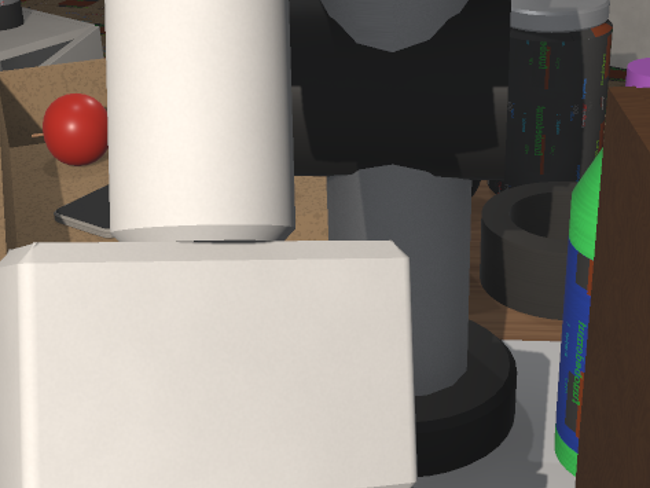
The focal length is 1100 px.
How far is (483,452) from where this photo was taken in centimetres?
57.7

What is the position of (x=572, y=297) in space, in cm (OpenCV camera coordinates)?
(11.9, 2.6, 53.5)

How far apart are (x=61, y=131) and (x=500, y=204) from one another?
15.49 inches

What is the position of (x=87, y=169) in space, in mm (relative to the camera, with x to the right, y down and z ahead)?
(-210, -66, 960)

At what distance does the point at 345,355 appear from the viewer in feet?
0.77

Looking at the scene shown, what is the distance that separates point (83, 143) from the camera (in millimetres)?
934

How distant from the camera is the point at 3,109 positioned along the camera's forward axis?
1.00m

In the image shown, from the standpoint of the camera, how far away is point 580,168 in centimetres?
84.0

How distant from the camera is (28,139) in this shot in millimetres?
1018

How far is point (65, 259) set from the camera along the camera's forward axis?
0.688 ft

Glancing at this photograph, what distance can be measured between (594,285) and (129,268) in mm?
278

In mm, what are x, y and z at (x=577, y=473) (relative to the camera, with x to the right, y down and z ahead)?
(113, 102, 494)

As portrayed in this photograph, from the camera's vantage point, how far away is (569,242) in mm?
532

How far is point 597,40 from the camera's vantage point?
800mm

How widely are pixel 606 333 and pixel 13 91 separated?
0.71 metres
